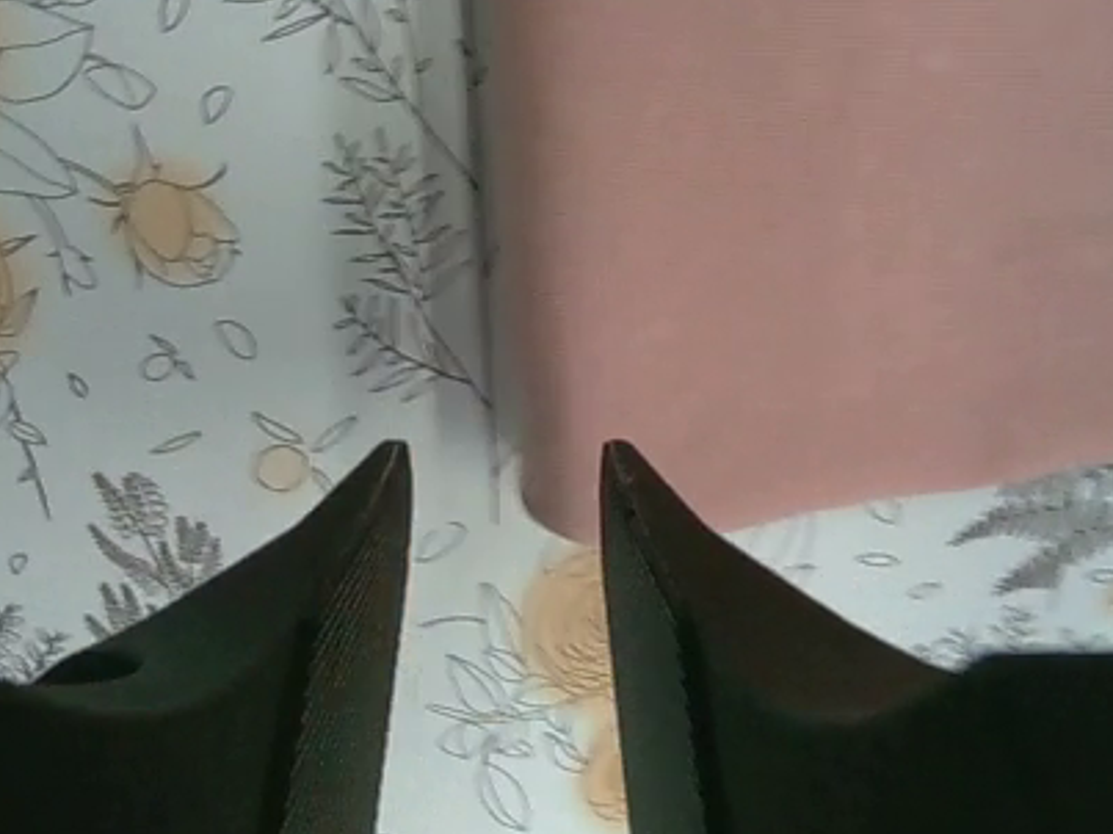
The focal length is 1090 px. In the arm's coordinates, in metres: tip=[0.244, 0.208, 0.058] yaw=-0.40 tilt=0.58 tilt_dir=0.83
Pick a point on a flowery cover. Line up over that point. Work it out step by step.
Flowery cover: at (59, 56)
Going straight down, the gripper lands at: (449, 351)
Gap right in the image ≈ -0.059 m
Gap up in the image ≈ 0.052 m
Image right, in the arm's axes = (cos(yaw), sin(yaw)) = (cos(-0.40), sin(-0.40)) = (0.921, -0.389)
Image up, in the arm's axes = (-sin(yaw), cos(yaw)) = (0.389, 0.921)
Move = gap right · image right + gap up · image up = -0.059 · (0.921, -0.389) + 0.052 · (0.389, 0.921) = (-0.034, 0.071) m
Goal = tip + move = (0.244, 0.208) + (-0.034, 0.071) = (0.210, 0.279) m
Length of the move = √((-0.034)² + 0.071²) = 0.079 m
Lined up before the move (within 0.02 m)? 0.079 ≥ 0.02, so no
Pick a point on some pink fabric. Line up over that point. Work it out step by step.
Pink fabric: at (943, 89)
Going straight down, the gripper lands at: (449, 351)
Gap right in the image ≈ 0.085 m
Gap up in the image ≈ 0.045 m
Image right, in the arm's axes = (cos(yaw), sin(yaw)) = (cos(-0.40), sin(-0.40)) = (0.921, -0.389)
Image up, in the arm's axes = (-sin(yaw), cos(yaw)) = (0.389, 0.921)
Move = gap right · image right + gap up · image up = 0.085 · (0.921, -0.389) + 0.045 · (0.389, 0.921) = (0.096, 0.008) m
Goal = tip + move = (0.244, 0.208) + (0.096, 0.008) = (0.340, 0.216) m
Length of the move = √(0.096² + 0.008²) = 0.096 m
Lined up before the move (within 0.02 m)? 0.096 ≥ 0.02, so no
